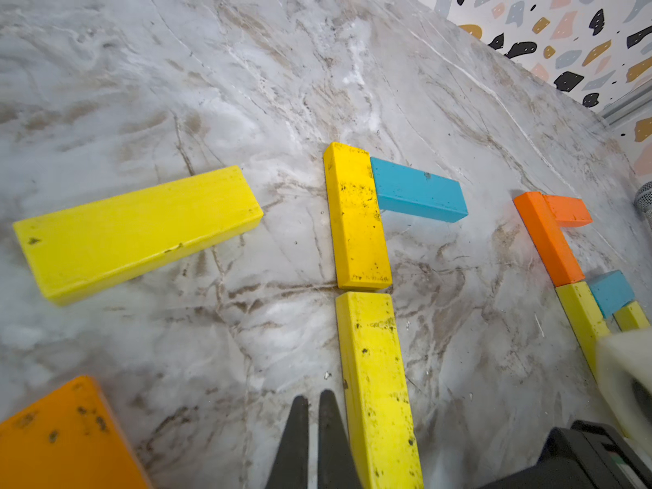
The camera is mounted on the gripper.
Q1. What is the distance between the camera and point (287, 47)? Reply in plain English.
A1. Relative to the camera, point (287, 47) sits at a depth of 219 mm.

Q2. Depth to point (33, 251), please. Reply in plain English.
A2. From the viewpoint of this photo, point (33, 251) is 88 mm away.

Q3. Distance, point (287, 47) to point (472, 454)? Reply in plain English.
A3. From point (287, 47) to point (472, 454) it is 289 mm.

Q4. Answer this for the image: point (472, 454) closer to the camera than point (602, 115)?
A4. yes

